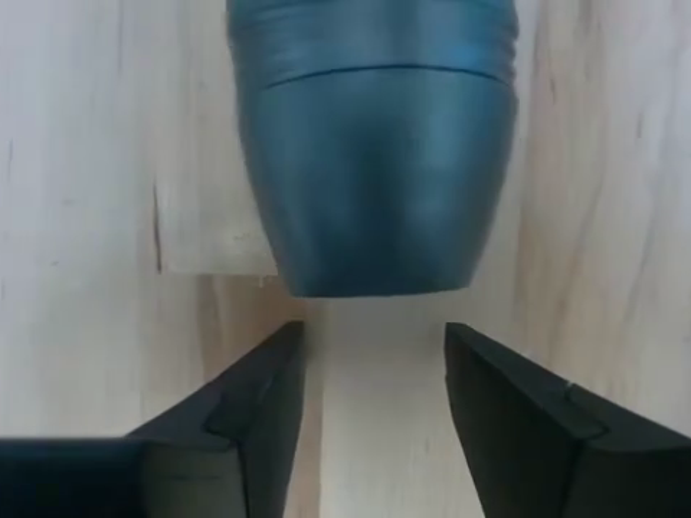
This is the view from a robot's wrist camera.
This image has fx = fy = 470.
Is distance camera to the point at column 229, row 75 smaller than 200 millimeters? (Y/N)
Y
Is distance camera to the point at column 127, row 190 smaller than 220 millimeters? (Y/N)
Y
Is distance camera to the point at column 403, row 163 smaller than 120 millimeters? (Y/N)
Y
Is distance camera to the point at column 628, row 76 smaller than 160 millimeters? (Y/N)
Y
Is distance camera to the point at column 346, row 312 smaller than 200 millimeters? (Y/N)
Y
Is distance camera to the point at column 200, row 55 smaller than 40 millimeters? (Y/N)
N
